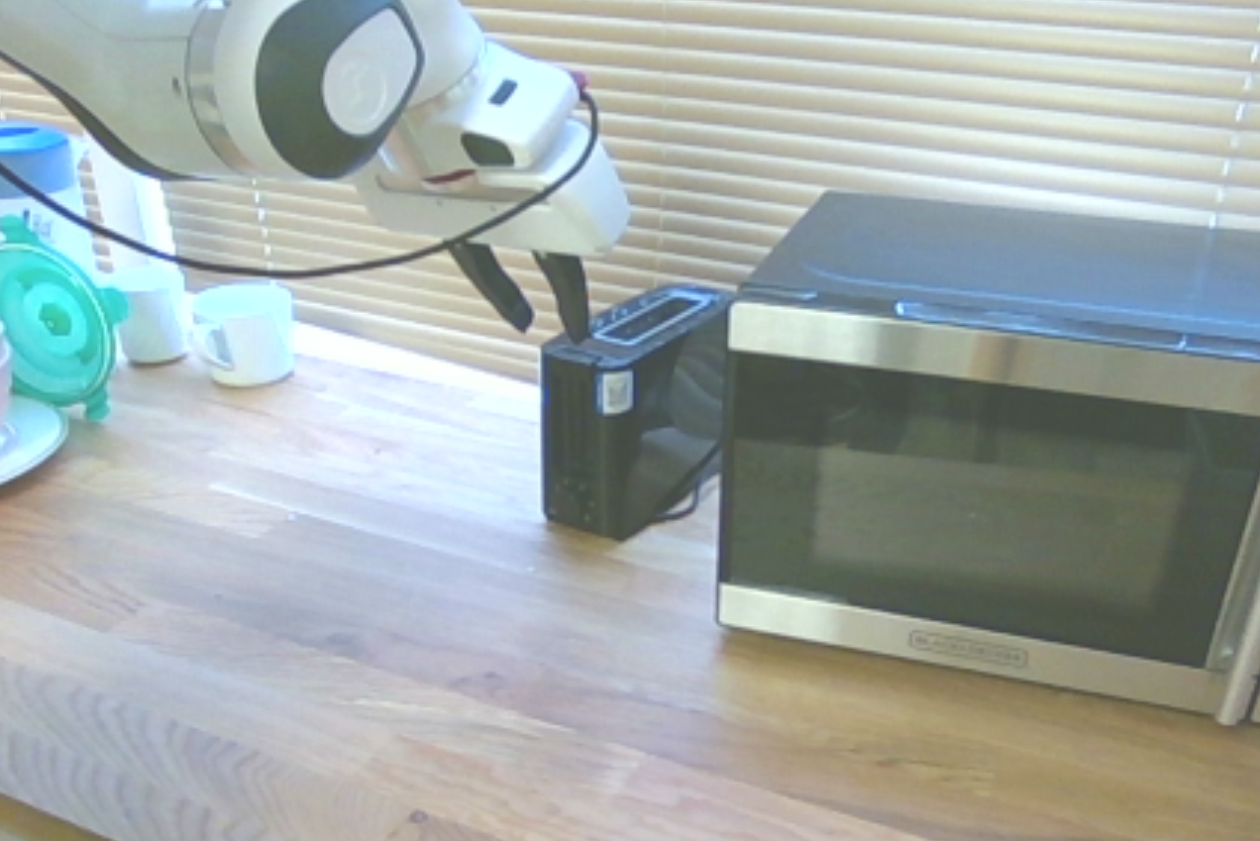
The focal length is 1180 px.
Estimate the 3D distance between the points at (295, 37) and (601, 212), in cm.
20.5
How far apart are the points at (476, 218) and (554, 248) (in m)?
0.053
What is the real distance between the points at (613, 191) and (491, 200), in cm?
8.1
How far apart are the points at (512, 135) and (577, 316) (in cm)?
17.2
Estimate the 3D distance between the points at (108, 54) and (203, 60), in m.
0.068
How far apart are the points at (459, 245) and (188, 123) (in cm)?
23.6
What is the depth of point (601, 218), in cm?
70.0
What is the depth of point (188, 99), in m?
0.576
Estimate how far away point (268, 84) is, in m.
0.551
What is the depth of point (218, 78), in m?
0.560
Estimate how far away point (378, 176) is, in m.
0.767
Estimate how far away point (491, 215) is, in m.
0.742
